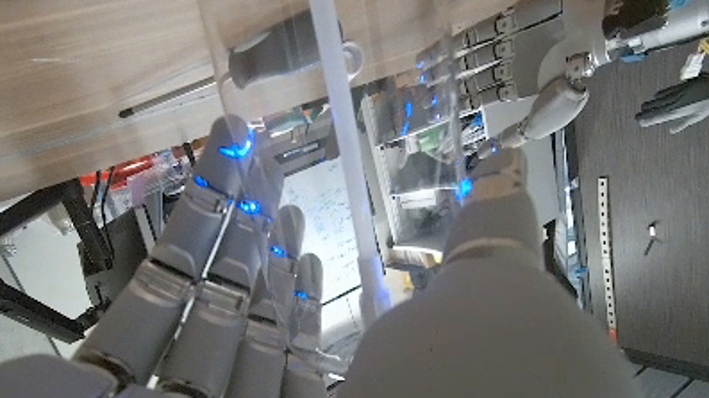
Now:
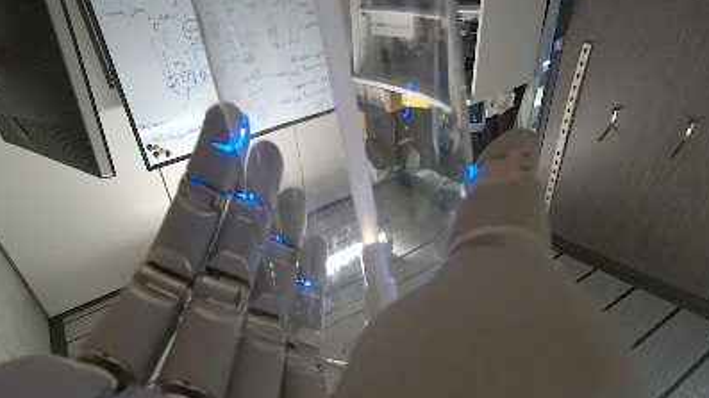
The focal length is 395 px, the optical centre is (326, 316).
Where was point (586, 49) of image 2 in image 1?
[603, 182]
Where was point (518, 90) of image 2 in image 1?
[548, 225]
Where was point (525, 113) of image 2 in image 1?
[562, 242]
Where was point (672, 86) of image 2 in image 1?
[702, 197]
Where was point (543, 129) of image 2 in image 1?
[584, 251]
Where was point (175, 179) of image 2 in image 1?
hidden
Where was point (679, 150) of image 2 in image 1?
out of view
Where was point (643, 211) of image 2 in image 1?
out of view
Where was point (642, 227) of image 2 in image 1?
out of view
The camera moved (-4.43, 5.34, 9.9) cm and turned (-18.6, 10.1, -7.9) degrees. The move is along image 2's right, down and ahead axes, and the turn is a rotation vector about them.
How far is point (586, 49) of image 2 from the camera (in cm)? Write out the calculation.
Match in image 1: (603, 182)
Lens distortion: small, but non-square pixels can throw off triangulation
Estimated depth ≈ 178.9 cm
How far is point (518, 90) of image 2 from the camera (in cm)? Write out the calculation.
Match in image 1: (548, 225)
Lens distortion: small, but non-square pixels can throw off triangulation
Estimated depth ≈ 207.6 cm
